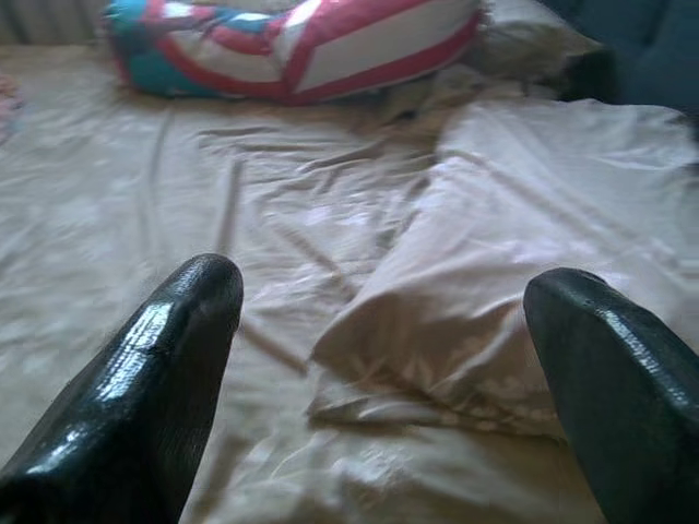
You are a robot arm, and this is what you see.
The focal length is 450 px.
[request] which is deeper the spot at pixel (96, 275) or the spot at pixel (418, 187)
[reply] the spot at pixel (418, 187)
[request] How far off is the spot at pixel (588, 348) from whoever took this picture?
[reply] roughly 3.1in
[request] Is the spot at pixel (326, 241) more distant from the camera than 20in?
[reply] yes
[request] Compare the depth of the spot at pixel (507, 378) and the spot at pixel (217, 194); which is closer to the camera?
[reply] the spot at pixel (507, 378)
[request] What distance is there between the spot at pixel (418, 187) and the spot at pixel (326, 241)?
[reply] roughly 8.7in
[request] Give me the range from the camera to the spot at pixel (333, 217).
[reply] roughly 27.8in
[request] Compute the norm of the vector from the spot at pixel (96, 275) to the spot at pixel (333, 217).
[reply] roughly 13.7in
